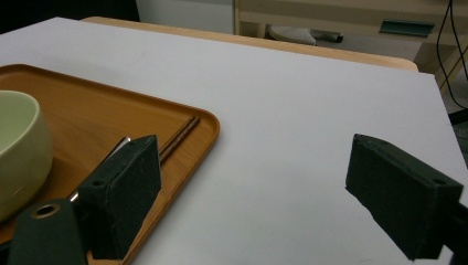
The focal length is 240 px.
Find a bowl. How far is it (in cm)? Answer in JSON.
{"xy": [17, 160], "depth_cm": 15.8}
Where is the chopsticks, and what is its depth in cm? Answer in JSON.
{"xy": [180, 135], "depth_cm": 24.5}
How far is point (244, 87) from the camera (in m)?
0.323
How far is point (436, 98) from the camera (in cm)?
29.5
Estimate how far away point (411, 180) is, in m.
0.069
